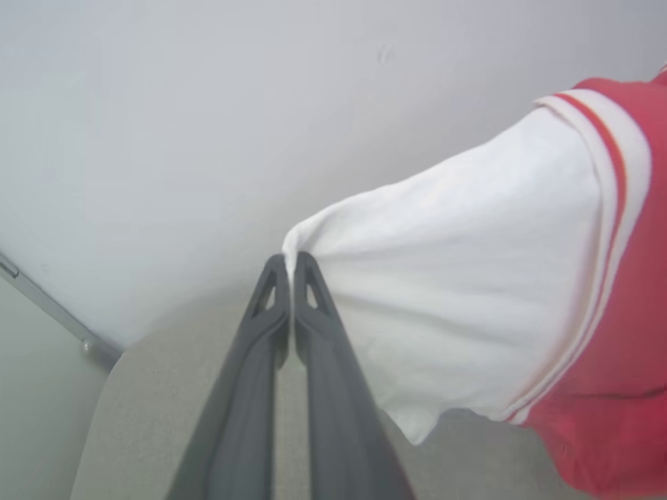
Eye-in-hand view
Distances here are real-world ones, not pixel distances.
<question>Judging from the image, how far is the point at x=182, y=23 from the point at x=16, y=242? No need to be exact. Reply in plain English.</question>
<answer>I'd say 47 cm.</answer>
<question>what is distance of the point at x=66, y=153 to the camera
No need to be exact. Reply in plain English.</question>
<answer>Around 45 cm.</answer>
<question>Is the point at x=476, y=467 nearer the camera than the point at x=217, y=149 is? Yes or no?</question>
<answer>Yes.</answer>
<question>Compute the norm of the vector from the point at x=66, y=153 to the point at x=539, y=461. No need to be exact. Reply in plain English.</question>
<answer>Around 66 cm.</answer>
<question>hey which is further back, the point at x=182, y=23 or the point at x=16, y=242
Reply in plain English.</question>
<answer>Probably the point at x=16, y=242.</answer>
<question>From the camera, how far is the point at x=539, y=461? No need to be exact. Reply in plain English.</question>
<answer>Roughly 31 cm.</answer>
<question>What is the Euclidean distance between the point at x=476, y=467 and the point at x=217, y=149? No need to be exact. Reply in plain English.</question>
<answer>I'd say 48 cm.</answer>
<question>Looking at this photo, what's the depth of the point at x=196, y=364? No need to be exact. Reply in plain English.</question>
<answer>Approximately 43 cm.</answer>
